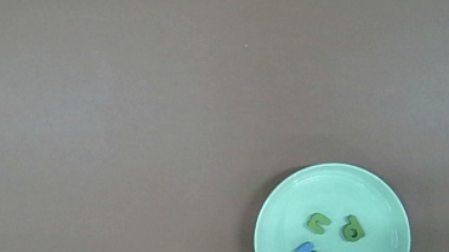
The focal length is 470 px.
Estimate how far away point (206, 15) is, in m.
0.62
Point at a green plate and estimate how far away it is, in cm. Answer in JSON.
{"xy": [335, 189], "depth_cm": 61.8}
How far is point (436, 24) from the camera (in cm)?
61.7
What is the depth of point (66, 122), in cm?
62.8
